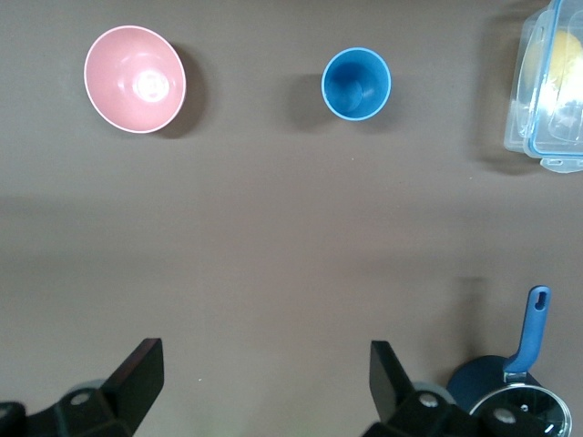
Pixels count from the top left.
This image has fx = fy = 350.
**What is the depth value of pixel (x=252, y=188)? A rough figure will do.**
55 cm

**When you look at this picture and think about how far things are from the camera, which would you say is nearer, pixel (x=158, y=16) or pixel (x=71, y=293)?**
pixel (x=158, y=16)

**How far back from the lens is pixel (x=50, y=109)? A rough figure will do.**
53 cm

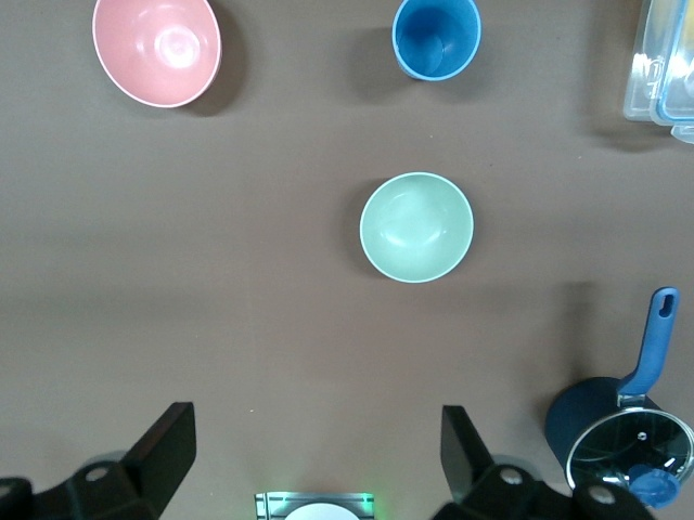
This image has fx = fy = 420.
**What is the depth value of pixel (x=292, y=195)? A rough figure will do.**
54 cm

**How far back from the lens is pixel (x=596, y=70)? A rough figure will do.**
50 cm

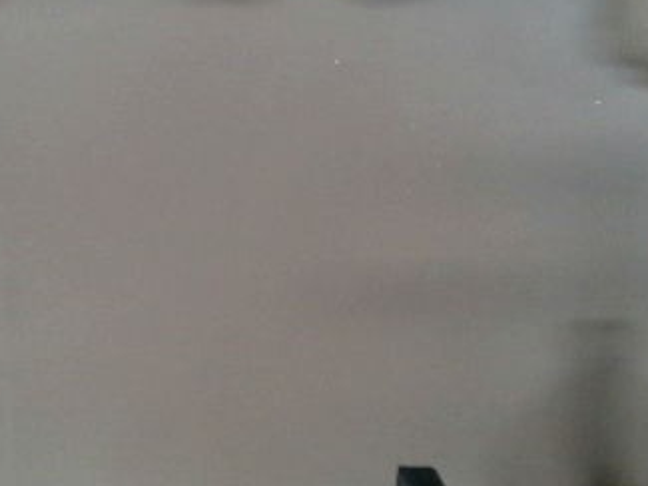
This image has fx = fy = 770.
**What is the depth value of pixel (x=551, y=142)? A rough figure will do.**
58 cm

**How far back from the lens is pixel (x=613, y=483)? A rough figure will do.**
67 cm

